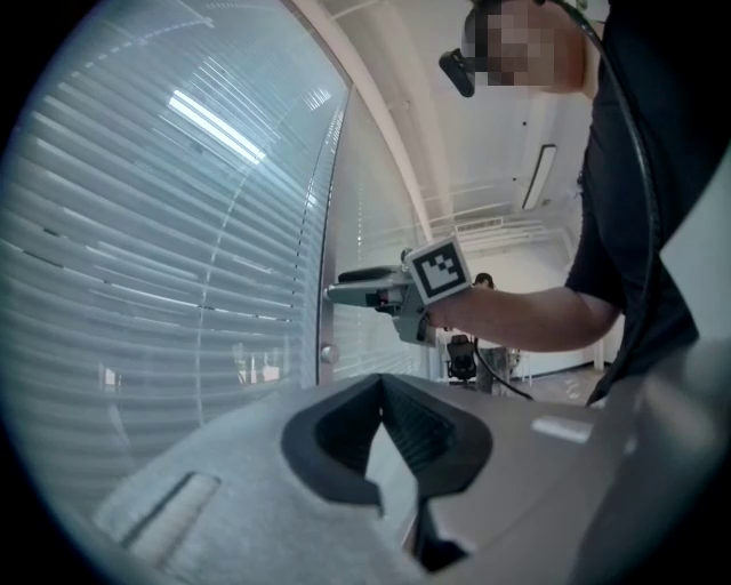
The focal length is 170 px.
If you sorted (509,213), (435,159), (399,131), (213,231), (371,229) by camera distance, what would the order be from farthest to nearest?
1. (509,213)
2. (435,159)
3. (399,131)
4. (371,229)
5. (213,231)

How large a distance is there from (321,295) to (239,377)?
6.77 inches

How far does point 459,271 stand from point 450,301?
48mm

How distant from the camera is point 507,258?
9.252ft

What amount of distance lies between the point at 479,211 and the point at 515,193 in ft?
2.394

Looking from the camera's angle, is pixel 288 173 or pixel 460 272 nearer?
pixel 460 272

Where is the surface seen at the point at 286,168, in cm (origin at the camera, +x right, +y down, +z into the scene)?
(-14.9, -22.2, 26.2)

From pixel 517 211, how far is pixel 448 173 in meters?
1.674

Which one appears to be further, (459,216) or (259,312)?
(459,216)

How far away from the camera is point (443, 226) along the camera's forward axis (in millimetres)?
3122

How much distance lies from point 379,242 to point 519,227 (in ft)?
10.806

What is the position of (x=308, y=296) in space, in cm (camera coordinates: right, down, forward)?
(-9.9, 1.3, 28.2)

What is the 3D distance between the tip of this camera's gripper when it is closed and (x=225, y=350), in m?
0.177

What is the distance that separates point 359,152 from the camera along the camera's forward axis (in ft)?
1.841

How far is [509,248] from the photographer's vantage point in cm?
281.7

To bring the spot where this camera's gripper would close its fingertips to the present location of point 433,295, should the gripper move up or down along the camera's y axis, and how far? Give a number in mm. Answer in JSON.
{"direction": "up", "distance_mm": 46}

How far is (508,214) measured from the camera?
8.450 feet

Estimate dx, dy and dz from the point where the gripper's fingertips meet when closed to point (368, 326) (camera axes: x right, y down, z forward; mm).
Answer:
(-5, 45, 337)

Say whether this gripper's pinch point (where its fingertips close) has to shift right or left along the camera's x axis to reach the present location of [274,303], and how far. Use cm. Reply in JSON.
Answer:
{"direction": "left", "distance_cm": 13.9}

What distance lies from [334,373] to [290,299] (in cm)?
15.4

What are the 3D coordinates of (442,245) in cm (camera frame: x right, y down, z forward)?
(8.7, -5.1, 18.7)

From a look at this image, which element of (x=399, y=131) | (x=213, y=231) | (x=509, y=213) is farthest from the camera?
(x=509, y=213)

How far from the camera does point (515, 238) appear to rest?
240.9cm

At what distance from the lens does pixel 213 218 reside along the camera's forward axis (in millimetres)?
157

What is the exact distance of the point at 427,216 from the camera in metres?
2.952

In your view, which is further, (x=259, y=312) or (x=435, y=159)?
(x=435, y=159)

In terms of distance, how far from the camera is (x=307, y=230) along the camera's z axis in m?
0.299
